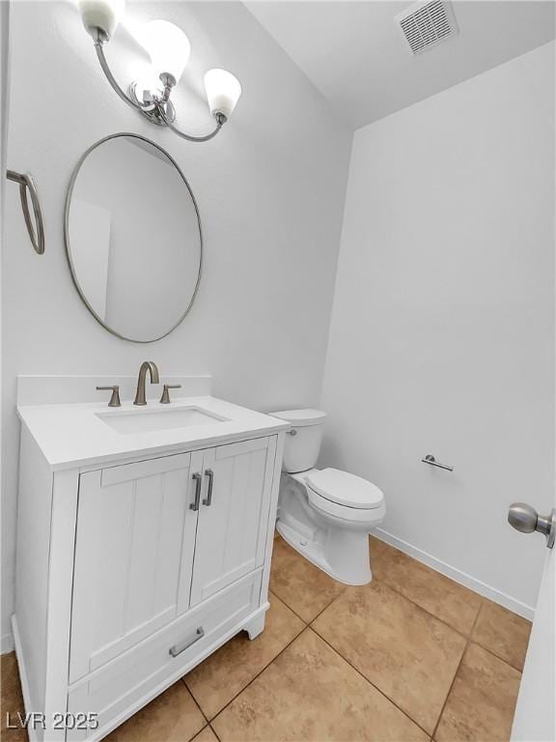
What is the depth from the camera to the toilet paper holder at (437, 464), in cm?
177.7
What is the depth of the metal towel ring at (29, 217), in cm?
91.1
